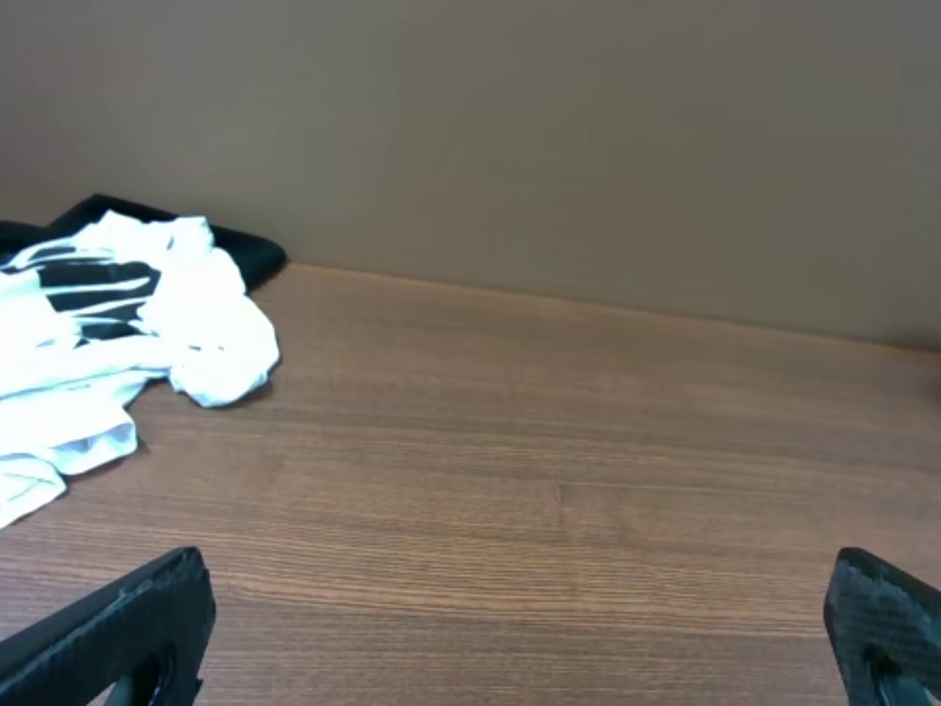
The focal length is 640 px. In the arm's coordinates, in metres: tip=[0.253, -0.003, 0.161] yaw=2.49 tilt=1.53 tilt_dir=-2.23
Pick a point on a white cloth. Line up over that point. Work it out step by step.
White cloth: pixel (16, 391)
Where the gripper would land: below the image
Offset right in the image: about -0.248 m
Offset up in the image: about 0.218 m
Image right, in the arm's axes = (cos(yaw), sin(yaw)) = (cos(2.49), sin(2.49)) = (-0.795, 0.606)
Image up, in the arm's axes = (-sin(yaw), cos(yaw)) = (-0.606, -0.795)
Move = offset right * image right + offset up * image up = -0.248 * (-0.795, 0.606) + 0.218 * (-0.606, -0.795) = (0.065, -0.324) m
New position = tip + move = (0.253, -0.003) + (0.065, -0.324) = (0.318, -0.327) m
Distance to move = sqrt(0.065^2 + (-0.324)^2) = 0.330 m
Lined up before the move (within 0.02 m)? 0.330 >= 0.02, so no
